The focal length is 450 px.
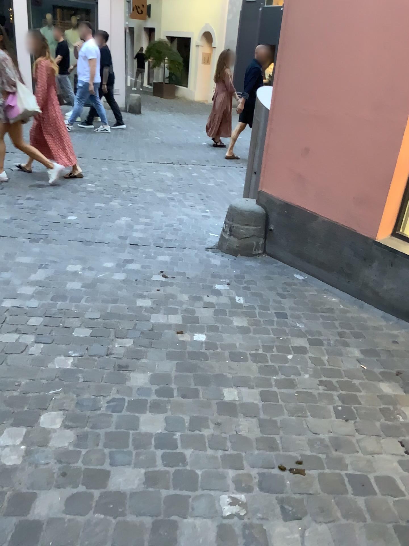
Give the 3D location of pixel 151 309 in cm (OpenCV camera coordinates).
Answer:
(-32, 25, 271)

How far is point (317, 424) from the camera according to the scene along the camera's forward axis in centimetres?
187

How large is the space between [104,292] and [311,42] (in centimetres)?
215

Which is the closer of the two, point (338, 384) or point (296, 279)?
point (338, 384)

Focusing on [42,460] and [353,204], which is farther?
[353,204]

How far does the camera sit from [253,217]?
3693 mm

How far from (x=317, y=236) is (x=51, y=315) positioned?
191cm

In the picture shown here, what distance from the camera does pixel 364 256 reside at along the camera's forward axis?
295 centimetres

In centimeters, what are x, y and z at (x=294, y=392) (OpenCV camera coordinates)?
(41, 57, 206)

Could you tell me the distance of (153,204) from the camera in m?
4.78

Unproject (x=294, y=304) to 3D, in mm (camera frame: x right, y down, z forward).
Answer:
(586, 246, 2932)

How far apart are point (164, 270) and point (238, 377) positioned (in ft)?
4.37

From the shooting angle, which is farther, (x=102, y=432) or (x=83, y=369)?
(x=83, y=369)

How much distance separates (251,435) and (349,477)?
382 millimetres

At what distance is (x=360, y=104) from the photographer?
2.79 meters

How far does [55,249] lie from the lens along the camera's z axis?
11.4 feet

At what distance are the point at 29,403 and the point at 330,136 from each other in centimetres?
242

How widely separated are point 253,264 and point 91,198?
6.98ft

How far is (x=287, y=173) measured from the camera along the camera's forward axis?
3.43 meters

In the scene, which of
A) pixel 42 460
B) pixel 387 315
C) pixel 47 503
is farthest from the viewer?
pixel 387 315

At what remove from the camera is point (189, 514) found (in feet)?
4.68

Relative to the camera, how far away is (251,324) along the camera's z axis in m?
2.65

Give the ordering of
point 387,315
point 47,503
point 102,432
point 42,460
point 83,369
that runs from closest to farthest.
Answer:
1. point 47,503
2. point 42,460
3. point 102,432
4. point 83,369
5. point 387,315
